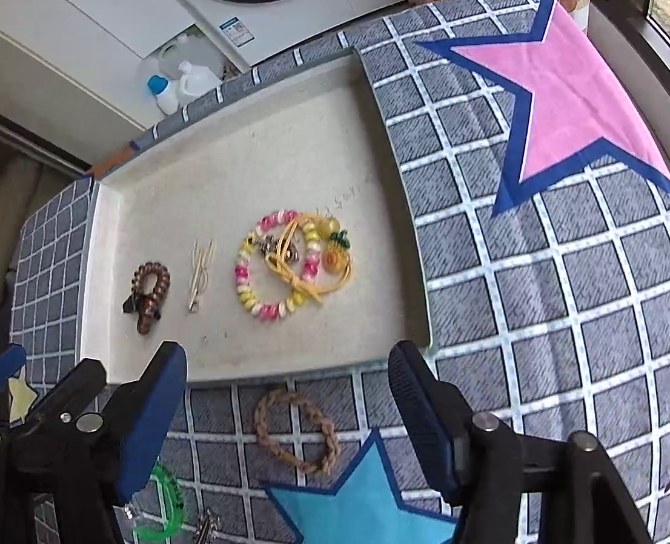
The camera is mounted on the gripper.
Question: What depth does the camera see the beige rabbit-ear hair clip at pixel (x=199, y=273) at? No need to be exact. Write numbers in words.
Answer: twenty-seven centimetres

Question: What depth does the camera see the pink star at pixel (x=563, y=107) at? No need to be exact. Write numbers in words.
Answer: twenty centimetres

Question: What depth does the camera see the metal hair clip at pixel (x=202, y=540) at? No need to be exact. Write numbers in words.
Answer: twenty-one centimetres

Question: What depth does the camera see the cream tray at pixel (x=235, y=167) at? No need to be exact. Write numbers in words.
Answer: twenty-nine centimetres

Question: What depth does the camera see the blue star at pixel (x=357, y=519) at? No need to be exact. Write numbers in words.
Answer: nineteen centimetres

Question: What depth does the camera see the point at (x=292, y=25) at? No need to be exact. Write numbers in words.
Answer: ninety-seven centimetres

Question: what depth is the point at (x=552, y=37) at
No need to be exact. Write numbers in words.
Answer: twenty-one centimetres

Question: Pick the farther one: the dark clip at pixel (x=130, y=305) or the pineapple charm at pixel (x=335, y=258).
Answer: the dark clip

